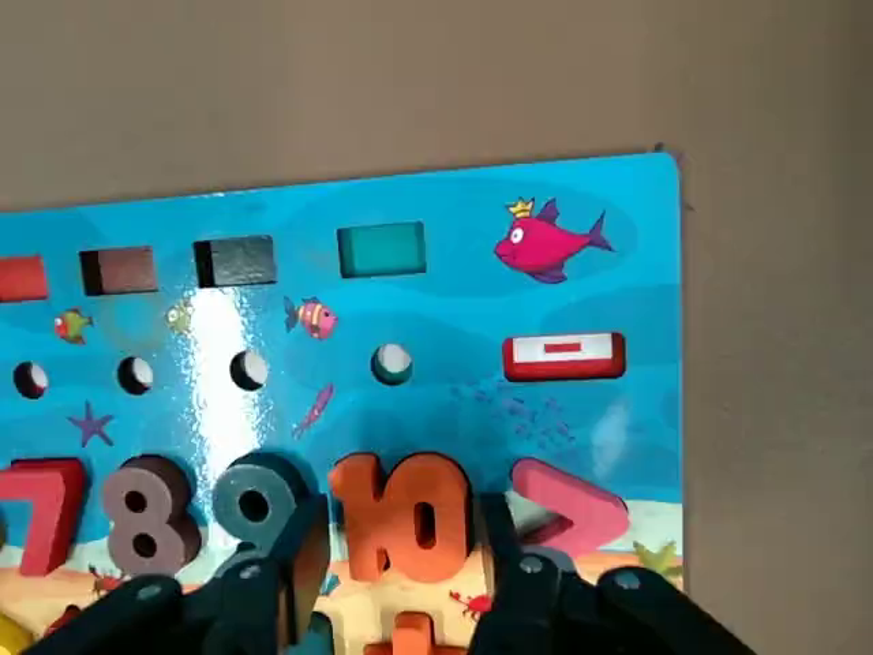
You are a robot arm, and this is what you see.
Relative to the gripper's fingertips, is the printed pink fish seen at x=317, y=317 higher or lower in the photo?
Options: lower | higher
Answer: higher
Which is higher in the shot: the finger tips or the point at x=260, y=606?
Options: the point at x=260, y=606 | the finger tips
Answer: the finger tips
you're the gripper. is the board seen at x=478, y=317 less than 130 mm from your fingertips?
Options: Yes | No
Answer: Yes
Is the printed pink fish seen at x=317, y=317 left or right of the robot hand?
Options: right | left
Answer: left
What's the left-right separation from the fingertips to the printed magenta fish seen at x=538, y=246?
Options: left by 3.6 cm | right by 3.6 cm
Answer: right by 3.6 cm
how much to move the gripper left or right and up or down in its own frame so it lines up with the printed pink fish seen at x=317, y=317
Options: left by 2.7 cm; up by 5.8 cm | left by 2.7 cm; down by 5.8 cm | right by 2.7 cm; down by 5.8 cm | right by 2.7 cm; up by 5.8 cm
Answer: left by 2.7 cm; up by 5.8 cm
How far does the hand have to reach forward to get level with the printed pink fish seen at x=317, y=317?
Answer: 0.7 cm.
